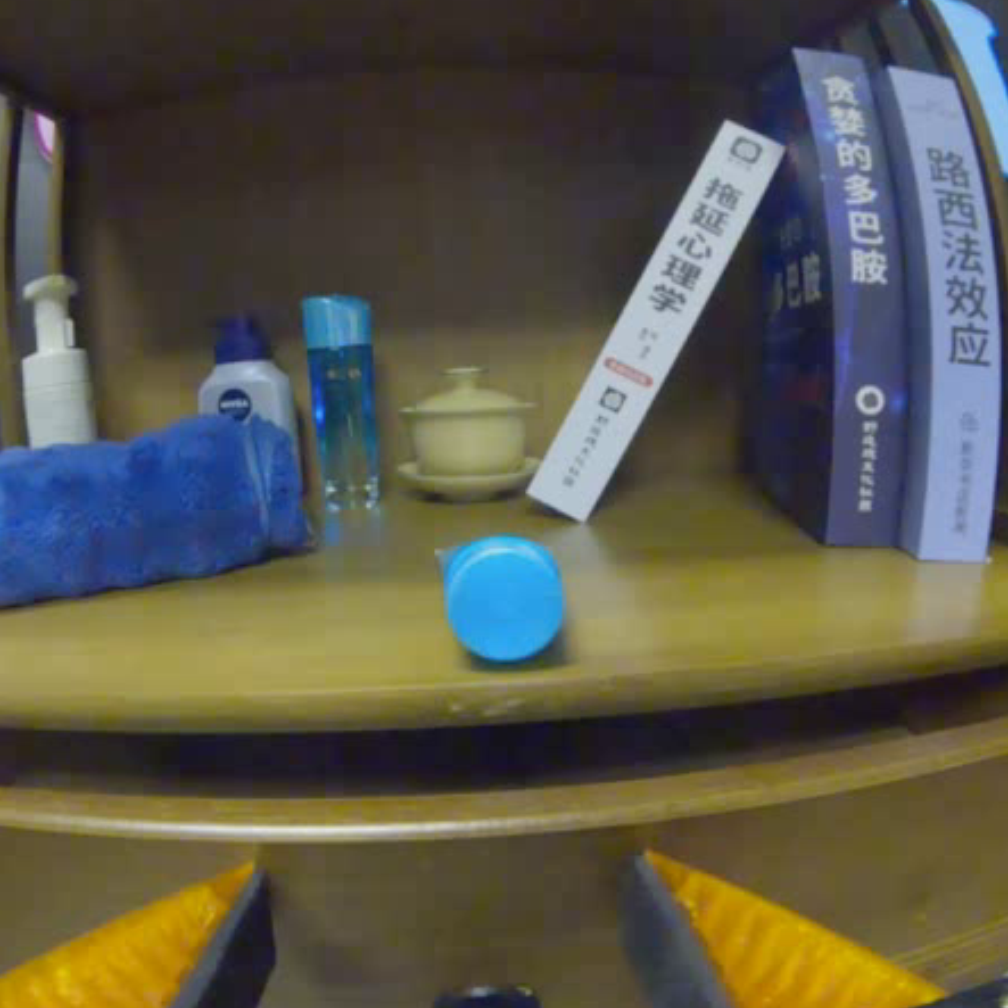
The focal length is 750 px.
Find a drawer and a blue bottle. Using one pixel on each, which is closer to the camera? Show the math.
Drawer: pixel (458, 861), depth ~ 14.1 cm
Blue bottle: pixel (501, 599), depth ~ 18.9 cm
Comparison: 14.1 < 18.9
Closer to the camera: drawer
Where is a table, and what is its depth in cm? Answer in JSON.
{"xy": [799, 622], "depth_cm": 21.4}
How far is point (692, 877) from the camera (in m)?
0.130
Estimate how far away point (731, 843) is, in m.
0.142
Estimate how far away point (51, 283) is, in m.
0.373
